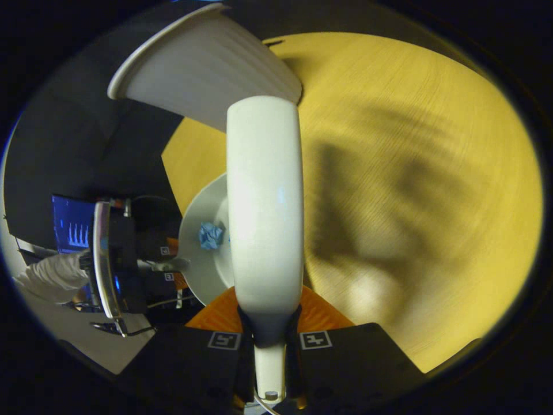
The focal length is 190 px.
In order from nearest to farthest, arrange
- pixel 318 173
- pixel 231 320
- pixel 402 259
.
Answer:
pixel 231 320, pixel 402 259, pixel 318 173

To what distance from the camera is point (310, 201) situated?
25.3 cm

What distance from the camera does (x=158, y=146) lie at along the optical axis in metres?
0.83

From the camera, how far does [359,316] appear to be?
18.9cm

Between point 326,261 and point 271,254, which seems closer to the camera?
point 271,254

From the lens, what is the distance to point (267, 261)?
0.09m

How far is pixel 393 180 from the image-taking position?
19.4 cm

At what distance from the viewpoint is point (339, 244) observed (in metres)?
0.23

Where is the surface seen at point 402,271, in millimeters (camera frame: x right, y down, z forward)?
(152, 85, 173)

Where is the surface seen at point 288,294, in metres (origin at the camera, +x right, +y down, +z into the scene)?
(0.007, 0.055, 0.093)

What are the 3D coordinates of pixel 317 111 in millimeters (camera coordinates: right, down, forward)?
(65, -170, 250)

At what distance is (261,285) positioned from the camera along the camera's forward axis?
91mm

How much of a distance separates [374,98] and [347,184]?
0.521 feet

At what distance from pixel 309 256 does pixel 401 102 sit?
0.29 metres

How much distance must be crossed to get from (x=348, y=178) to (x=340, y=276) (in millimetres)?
144

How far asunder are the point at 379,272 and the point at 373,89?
0.29 meters

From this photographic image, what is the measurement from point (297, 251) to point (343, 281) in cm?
16.6

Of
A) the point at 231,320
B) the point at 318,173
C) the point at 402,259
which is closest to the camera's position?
the point at 231,320

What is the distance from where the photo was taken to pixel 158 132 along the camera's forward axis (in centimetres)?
75.6

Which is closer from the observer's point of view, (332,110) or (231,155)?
(231,155)

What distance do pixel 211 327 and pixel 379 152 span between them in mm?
260

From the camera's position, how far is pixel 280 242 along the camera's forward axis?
0.09m

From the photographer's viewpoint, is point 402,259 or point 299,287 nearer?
point 299,287
